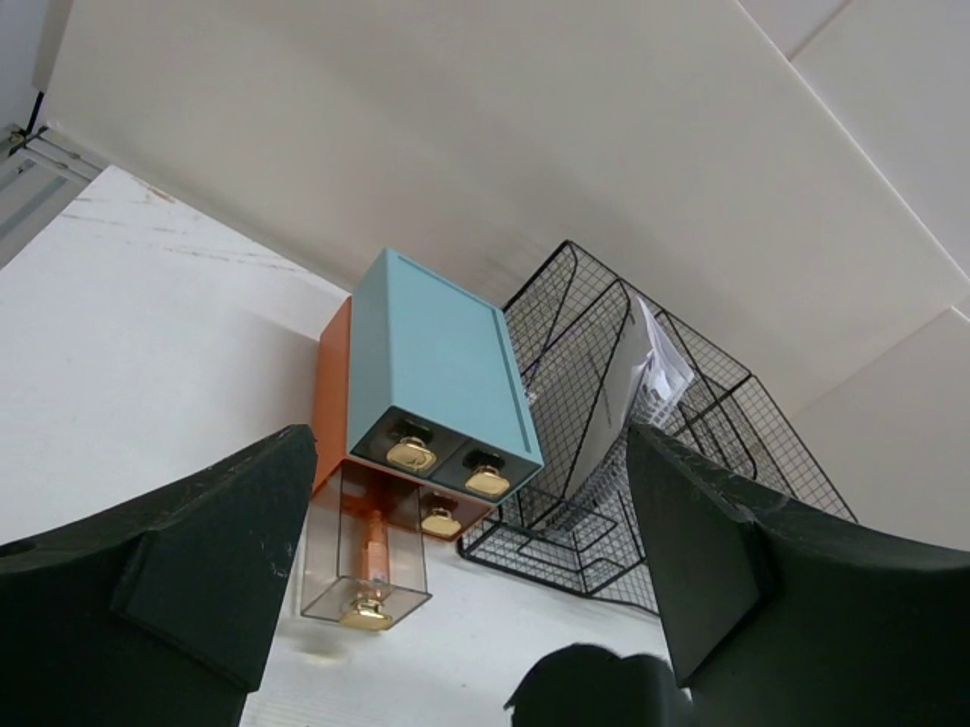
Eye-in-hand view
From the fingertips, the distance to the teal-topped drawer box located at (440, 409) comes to 0.343 meters.
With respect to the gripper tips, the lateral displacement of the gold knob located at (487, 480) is 0.005 meters to the right.
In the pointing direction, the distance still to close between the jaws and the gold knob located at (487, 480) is 0.170 meters.
